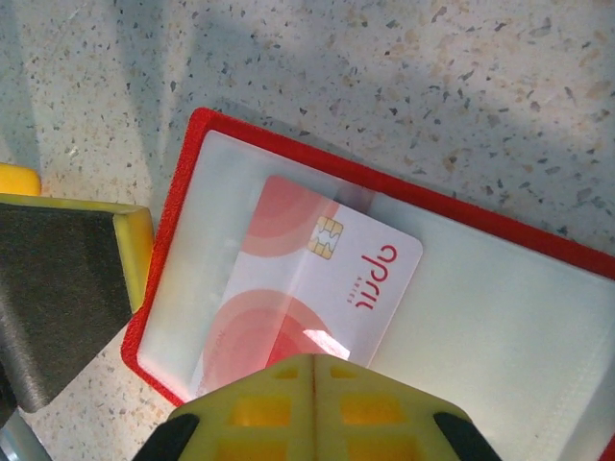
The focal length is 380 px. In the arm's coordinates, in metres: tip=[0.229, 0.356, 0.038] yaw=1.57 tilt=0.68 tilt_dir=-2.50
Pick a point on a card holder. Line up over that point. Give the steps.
Card holder: at (288, 144)
Going straight down, the gripper lands at: (341, 357)
Error right in the picture ~ -0.017 m
Error up in the picture ~ 0.065 m
Picture right, in the arm's axes = (cos(yaw), sin(yaw)) = (cos(1.57), sin(1.57)) = (0.001, 1.000)
Picture up, in the arm's axes = (-sin(yaw), cos(yaw)) = (-1.000, 0.001)
Move = error right * picture right + error up * picture up = -0.017 * (0.001, 1.000) + 0.065 * (-1.000, 0.001) = (-0.065, -0.017) m
New position = tip + move = (0.229, 0.356) + (-0.065, -0.017) = (0.164, 0.339) m
Distance to move = sqrt((-0.065)**2 + (-0.017)**2) = 0.067 m
Already lined up (within 0.02 m)? 0.067 >= 0.02, so no
